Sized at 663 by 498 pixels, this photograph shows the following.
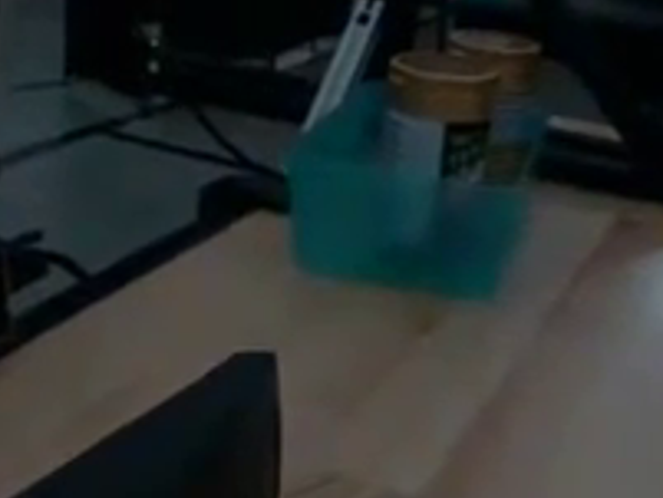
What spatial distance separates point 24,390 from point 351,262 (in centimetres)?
18.9

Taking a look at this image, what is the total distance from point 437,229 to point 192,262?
0.439ft

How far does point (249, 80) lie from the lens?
0.882m

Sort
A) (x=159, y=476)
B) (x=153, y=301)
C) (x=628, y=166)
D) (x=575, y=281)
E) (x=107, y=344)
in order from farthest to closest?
(x=628, y=166)
(x=575, y=281)
(x=153, y=301)
(x=107, y=344)
(x=159, y=476)

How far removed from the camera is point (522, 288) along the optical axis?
591 mm

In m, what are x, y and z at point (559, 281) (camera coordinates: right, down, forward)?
(0.129, 0.019, 0.599)

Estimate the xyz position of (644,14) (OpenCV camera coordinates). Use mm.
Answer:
(336, -251, 1117)

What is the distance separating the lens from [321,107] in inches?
29.44

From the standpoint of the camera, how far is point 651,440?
45.1 cm

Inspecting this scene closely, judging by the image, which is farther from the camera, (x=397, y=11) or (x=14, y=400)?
(x=397, y=11)

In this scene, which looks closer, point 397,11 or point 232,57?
point 397,11

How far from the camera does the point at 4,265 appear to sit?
0.474 metres

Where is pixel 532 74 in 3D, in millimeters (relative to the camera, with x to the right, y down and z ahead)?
(122, -105, 638)

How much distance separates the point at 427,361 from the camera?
505 millimetres

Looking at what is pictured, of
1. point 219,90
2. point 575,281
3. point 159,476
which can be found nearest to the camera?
point 159,476

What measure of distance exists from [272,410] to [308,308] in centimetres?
45.1

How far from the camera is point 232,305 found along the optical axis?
54.5 centimetres

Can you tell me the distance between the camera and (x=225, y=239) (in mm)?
627

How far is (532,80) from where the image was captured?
63.9cm

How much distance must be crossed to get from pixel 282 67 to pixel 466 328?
0.413 metres

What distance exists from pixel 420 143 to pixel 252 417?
0.474m

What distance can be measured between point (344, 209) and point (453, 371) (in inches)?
4.65
